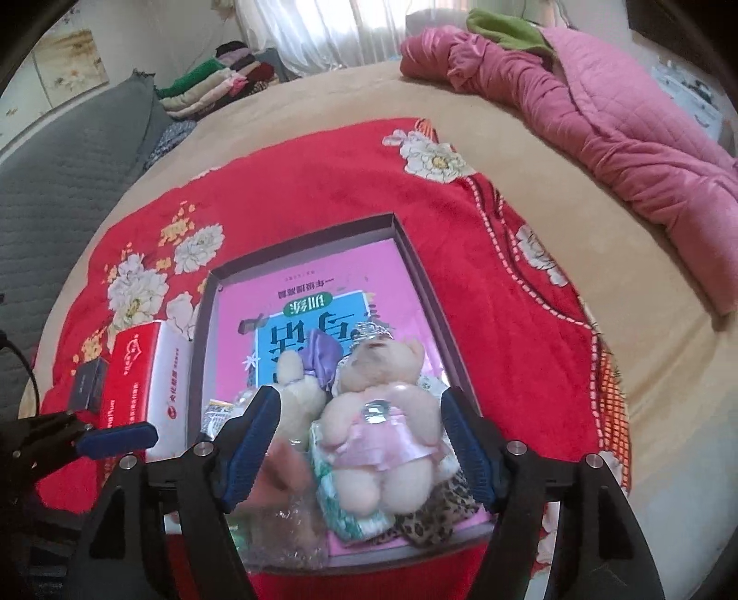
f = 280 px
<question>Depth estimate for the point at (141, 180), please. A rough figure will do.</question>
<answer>around 0.81m</answer>
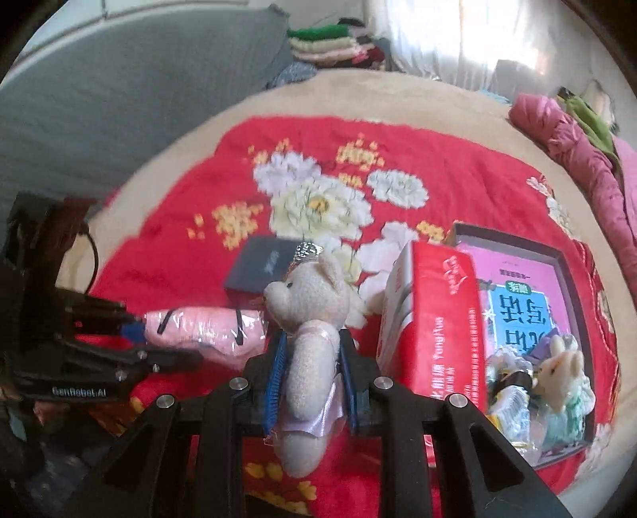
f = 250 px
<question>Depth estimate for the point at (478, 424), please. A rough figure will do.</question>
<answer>around 0.05m</answer>
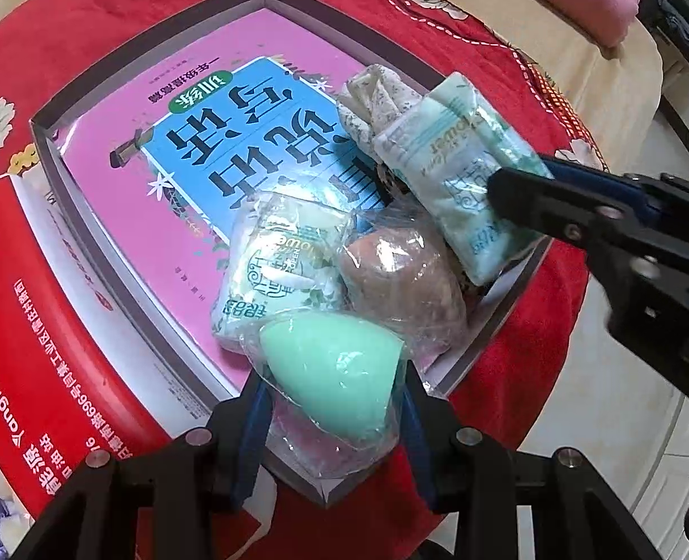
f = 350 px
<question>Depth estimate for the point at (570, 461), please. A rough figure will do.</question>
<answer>around 0.06m</answer>
